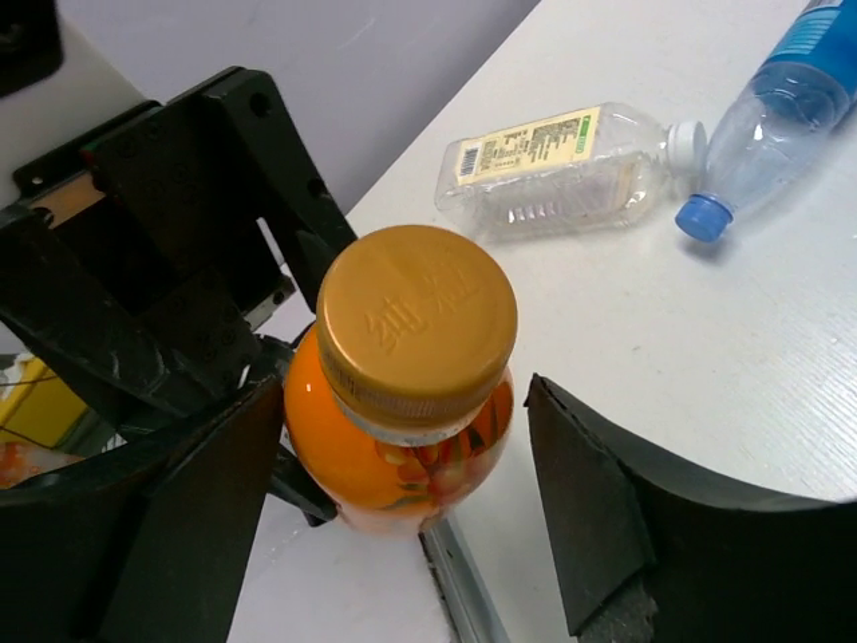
(1) Which would be the incorrect pick if the instruction was 'take the one on the left in this view', the orange-filled bottle at <399, 402> or the blue-capped bottle at <771, 133>?
Solution: the blue-capped bottle
(2) Considering only the orange-filled bottle at <399, 402> and the white cap at <686, 137>, is the white cap at <686, 137> in the background or the foreground?
Solution: the background
(3) To tow the white cap at <686, 137> over to the orange-filled bottle at <399, 402>, which way should the robot drag it, left or right?
Solution: left
(4) With depth measured from the camera, does `depth(the white cap at <686, 137>) < depth(the orange-filled bottle at <399, 402>)` hold?
Solution: no
